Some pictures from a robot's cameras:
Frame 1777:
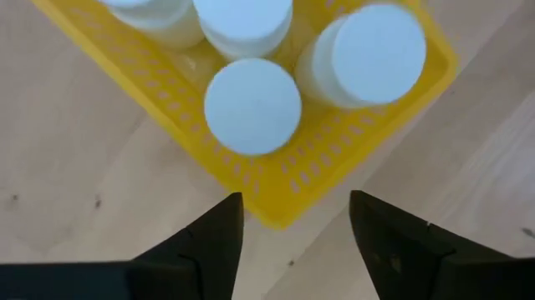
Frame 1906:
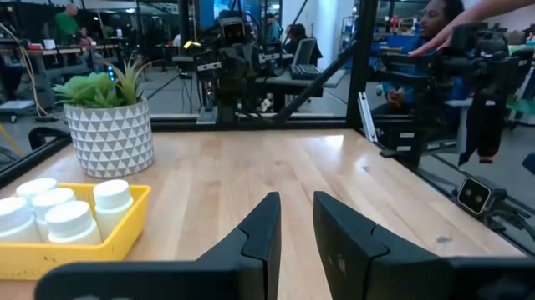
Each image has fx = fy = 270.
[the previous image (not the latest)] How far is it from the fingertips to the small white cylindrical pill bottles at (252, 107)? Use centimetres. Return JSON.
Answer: {"estimate_cm": 4.1}
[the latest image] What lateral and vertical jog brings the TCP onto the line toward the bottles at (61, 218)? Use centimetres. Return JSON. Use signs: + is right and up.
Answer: {"right_cm": -21.4, "up_cm": -9.4}
